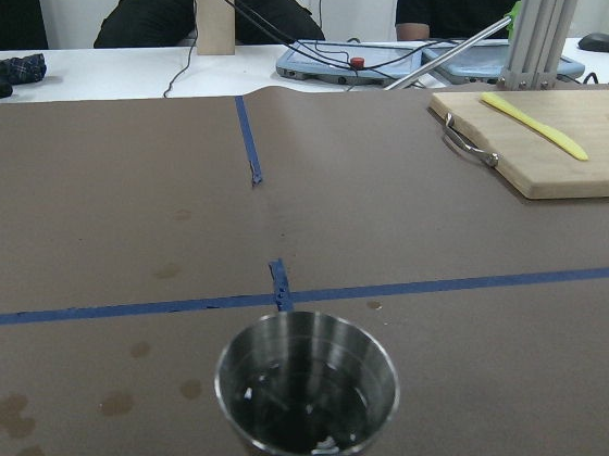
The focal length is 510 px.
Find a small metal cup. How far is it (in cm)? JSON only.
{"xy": [305, 392], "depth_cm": 16.2}
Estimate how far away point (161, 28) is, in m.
1.41
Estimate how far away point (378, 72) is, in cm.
100.9
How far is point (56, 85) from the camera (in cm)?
103.0
